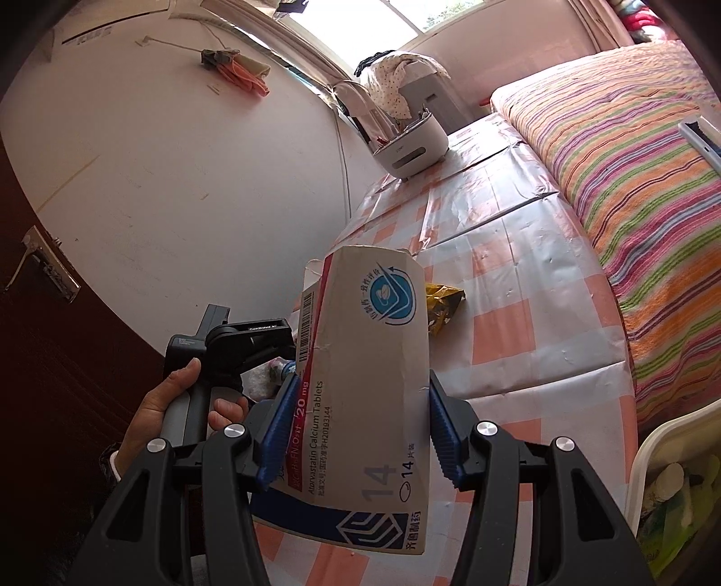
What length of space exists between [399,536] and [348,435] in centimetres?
4.7

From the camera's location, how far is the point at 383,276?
12.1cm

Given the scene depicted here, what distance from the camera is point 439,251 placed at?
37.0 cm

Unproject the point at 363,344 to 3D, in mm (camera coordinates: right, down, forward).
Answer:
(1, 15, 109)

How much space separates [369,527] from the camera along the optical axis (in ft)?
0.262

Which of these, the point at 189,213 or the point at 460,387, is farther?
the point at 189,213

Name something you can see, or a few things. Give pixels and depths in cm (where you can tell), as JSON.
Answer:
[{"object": "bin", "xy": [645, 455]}, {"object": "flattened tablet box", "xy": [370, 383], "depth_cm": 10.3}]

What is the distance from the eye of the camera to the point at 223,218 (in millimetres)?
754

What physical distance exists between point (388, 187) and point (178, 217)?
0.645 metres

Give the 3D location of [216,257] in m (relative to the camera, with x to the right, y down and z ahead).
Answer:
(-0.416, -0.142, 0.714)

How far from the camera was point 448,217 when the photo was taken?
16.43 inches

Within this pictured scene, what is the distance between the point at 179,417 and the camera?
0.552 feet

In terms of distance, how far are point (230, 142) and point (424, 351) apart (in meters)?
1.070

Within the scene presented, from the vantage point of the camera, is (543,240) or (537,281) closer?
(537,281)

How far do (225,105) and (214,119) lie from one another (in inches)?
4.89

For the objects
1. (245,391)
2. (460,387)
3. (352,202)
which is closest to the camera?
(460,387)

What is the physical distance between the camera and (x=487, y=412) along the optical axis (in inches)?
6.95

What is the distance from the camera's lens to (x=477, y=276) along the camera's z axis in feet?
0.921
